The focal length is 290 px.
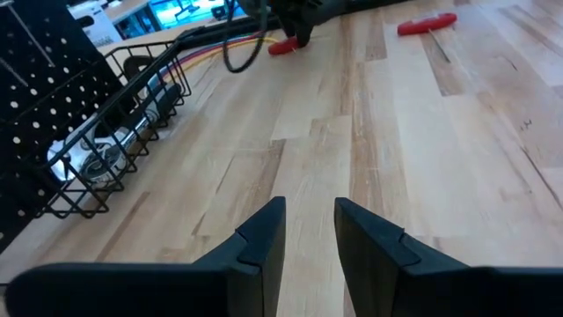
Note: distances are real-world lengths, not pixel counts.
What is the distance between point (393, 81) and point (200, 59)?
0.403 metres

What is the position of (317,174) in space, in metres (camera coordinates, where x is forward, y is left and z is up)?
(0.256, -0.029, -0.012)

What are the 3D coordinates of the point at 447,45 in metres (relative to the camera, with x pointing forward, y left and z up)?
(0.361, -0.209, 0.148)

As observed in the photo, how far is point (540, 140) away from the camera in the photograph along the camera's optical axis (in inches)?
8.57

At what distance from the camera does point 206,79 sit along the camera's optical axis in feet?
1.619

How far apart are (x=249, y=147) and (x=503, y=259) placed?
0.775 ft

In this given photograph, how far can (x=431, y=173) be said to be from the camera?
0.224m

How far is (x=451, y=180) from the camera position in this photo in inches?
8.40

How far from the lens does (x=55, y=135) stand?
317mm

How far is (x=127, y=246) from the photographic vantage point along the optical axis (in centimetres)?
25.5

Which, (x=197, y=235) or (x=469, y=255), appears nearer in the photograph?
(x=469, y=255)

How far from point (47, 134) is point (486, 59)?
19.44 inches

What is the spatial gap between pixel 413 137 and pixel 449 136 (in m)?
0.028

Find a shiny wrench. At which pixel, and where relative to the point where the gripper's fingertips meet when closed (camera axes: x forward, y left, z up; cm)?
(92,158), offset (19.8, 21.9, 2.2)

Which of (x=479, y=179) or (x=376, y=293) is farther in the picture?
(x=479, y=179)

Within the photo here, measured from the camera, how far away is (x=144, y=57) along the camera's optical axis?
587mm

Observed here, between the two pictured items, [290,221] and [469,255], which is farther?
[290,221]

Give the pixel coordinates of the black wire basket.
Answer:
[106, 132]

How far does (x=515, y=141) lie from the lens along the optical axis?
0.224 m
